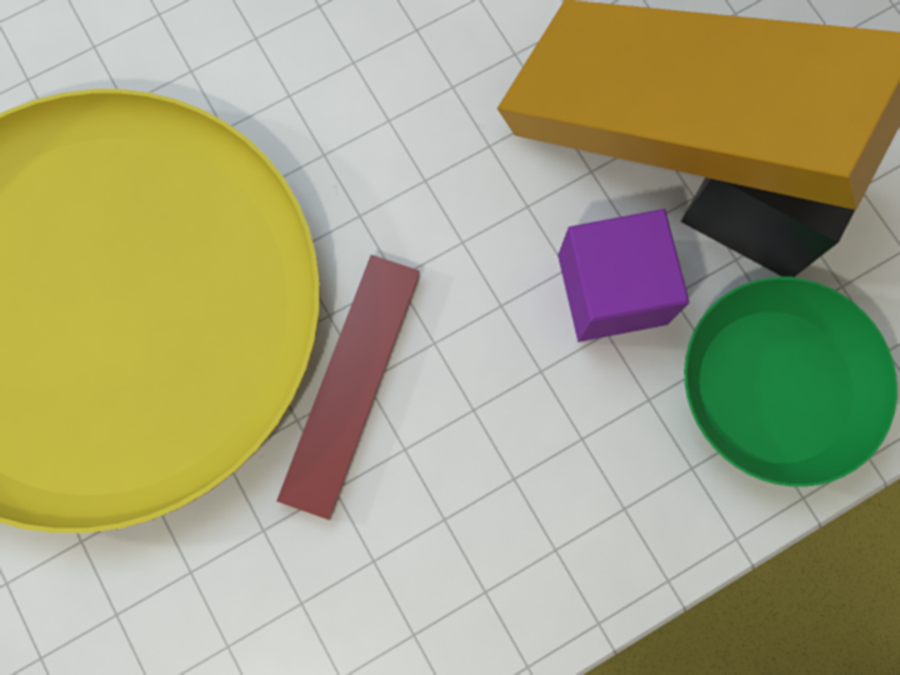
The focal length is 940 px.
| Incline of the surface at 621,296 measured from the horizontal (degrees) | 0 |
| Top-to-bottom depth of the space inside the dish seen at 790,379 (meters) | 0.017 |
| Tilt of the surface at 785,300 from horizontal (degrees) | 57 |
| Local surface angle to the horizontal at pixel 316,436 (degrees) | 0 |
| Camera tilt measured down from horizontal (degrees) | 77 |
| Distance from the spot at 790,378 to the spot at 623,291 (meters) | 0.090 |
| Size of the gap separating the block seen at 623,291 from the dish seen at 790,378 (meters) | 0.009 |
